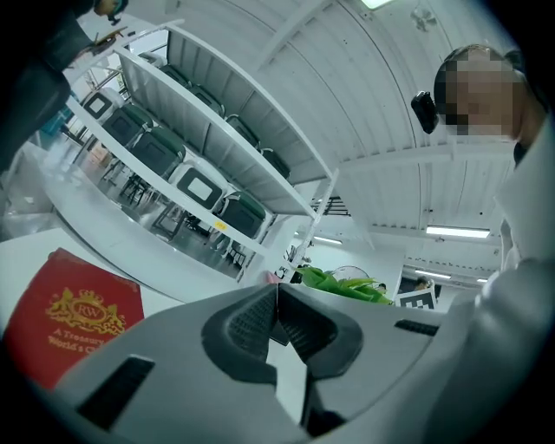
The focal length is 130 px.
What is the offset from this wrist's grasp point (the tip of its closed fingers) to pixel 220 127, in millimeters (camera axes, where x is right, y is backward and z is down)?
(-307, -473, -532)

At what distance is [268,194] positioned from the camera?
3.742 feet

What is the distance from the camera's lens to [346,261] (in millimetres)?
4275

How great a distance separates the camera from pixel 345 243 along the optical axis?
183.85 inches

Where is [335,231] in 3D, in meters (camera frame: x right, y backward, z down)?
(2.293, -4.919, 0.551)

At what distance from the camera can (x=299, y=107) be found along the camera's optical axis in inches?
63.15

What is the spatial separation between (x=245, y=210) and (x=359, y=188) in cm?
254.0

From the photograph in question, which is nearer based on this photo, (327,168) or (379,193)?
(327,168)

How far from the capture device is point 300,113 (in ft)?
5.415

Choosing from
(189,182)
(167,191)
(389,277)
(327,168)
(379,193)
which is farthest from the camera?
(389,277)

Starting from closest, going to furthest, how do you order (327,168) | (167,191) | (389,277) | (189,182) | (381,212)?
1. (167,191)
2. (189,182)
3. (327,168)
4. (381,212)
5. (389,277)

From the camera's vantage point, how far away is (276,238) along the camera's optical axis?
4.507ft

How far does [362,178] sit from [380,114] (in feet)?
4.030

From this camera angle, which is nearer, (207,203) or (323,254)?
(207,203)

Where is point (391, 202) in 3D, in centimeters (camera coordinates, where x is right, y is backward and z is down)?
(235.1, -218.8, -32.1)

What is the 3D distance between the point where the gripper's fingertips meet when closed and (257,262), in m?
1.291

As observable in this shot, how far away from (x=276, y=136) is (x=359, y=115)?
1290 mm

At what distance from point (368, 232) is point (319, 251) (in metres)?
2.367

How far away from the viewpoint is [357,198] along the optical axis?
104.51 inches

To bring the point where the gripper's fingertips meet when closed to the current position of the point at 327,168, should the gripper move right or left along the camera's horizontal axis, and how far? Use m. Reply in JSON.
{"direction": "right", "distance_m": 0.449}

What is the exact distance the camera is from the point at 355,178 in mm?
2267

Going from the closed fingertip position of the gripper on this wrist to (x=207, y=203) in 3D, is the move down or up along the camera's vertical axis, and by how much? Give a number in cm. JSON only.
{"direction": "up", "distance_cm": 13.9}

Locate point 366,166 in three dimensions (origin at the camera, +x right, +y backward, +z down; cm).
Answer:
(138.7, -173.6, -79.7)

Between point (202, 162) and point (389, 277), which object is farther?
point (389, 277)

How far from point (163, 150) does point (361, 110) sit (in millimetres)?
2095

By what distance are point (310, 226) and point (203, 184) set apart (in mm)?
816

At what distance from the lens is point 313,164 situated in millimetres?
1144
